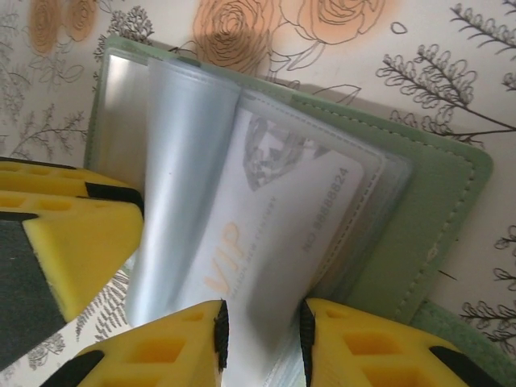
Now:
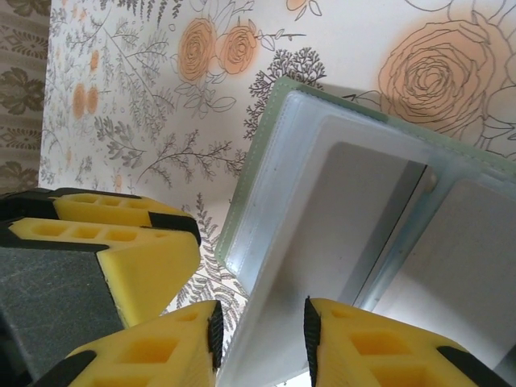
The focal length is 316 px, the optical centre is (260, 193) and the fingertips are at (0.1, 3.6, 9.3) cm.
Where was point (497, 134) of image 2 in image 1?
[280, 67]
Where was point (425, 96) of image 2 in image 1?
[228, 40]
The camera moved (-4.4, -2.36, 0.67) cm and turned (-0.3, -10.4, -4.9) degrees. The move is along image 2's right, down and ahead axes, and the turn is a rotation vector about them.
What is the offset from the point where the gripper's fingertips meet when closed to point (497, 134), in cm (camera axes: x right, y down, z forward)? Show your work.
In image 1: (280, 67)
Lens distortion: small
Without the rotation = (280, 67) rotated by (0.3, 10.4, 4.9) degrees = (350, 66)
Disparity in x = 350 − 497 = -147 px
Pixels from centre = 350 − 260 = 90 px
Depth = (focal length × move right − pixels from centre × move ahead) ÷ disparity = (316 × (-4.4) − 90 × 0.67) ÷ (-147) = (-1390.4 − 60.3) ÷ (-147) = -1450.7 ÷ (-147) = 9.9 cm
Right of the camera = (x − centre x) × depth ÷ focal length = (497 − 260) × 9.9 ÷ 316 = 7.4 cm
Down from the camera = (y − centre y) × depth ÷ focal length = (134 − 193) × 9.9 ÷ 316 = -1.8 cm
Offset = (right, down, depth) − fingertips = (7.4, -1.8, 9.9) − (0.1, 3.6, 9.3) = (7.3, -5.4, 0.6) cm
Between the fingers? no
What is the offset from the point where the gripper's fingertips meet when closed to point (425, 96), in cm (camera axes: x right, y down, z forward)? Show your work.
In image 1: (228, 40)
Lens distortion: small
Without the rotation = (228, 40) rotated by (0.3, 10.4, 4.9) degrees = (299, 38)
Disparity in x = 299 − 425 = -126 px
Pixels from centre = 299 − 260 = 39 px
Depth = (focal length × move right − pixels from centre × move ahead) ÷ disparity = (316 × (-4.4) − 39 × 0.67) ÷ (-126) = (-1390.4 − 26.13) ÷ (-126) = -1416.53 ÷ (-126) = 11.2 cm
Right of the camera = (x − centre x) × depth ÷ focal length = (425 − 260) × 11.2 ÷ 316 = 5.8 cm
Down from the camera = (y − centre y) × depth ÷ focal length = (96 − 193) × 11.2 ÷ 316 = -3.4 cm
Offset = (right, down, depth) − fingertips = (5.8, -3.4, 11.2) − (0.1, 3.6, 9.3) = (5.7, -7.0, 1.9) cm
Between the fingers? no
